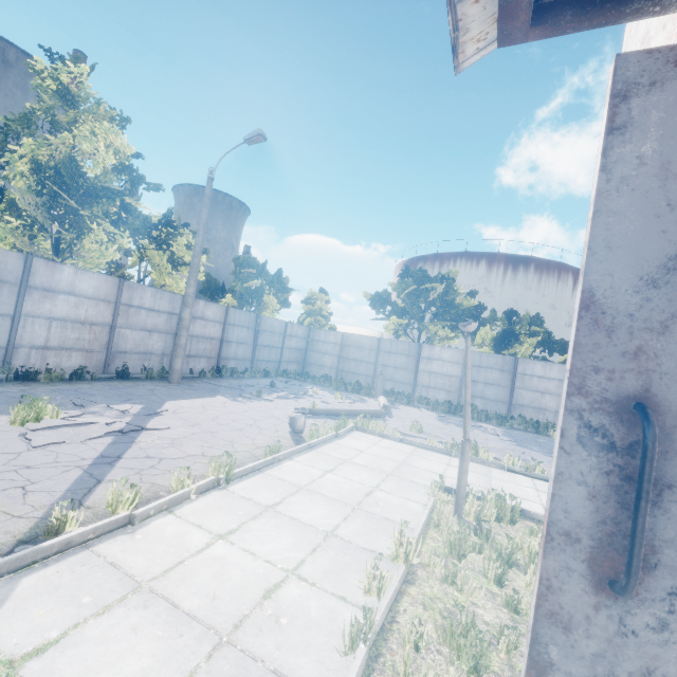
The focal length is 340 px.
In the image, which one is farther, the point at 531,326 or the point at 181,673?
the point at 531,326

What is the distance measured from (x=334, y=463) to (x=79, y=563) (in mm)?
4781

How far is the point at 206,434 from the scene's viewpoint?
7.96m

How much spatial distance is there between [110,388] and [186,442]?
18.5ft

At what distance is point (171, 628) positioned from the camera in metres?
2.79

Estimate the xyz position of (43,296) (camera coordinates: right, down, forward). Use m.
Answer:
(-9.36, -1.33, 10.75)

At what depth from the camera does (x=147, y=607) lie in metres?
2.95

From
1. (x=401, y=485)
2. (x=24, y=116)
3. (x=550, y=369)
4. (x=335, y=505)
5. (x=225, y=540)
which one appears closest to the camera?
(x=225, y=540)

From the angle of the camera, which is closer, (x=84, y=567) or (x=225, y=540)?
(x=84, y=567)

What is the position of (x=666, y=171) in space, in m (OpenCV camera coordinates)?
(0.79, -0.40, 0.81)

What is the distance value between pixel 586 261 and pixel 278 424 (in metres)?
9.77

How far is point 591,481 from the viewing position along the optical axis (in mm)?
814

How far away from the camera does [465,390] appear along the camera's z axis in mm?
5711

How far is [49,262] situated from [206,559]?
11532 mm

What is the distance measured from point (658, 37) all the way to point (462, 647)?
24.0ft

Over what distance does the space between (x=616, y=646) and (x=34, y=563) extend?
453 cm

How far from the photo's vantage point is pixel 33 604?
2799mm

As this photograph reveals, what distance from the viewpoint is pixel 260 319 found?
2086 cm

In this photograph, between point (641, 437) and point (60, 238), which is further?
point (60, 238)

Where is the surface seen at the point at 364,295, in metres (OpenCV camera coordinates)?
(2.01, -3.32, 26.20)

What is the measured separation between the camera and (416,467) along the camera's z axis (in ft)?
26.6

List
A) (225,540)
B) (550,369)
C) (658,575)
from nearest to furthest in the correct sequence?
(658,575), (225,540), (550,369)

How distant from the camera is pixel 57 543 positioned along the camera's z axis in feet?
11.1
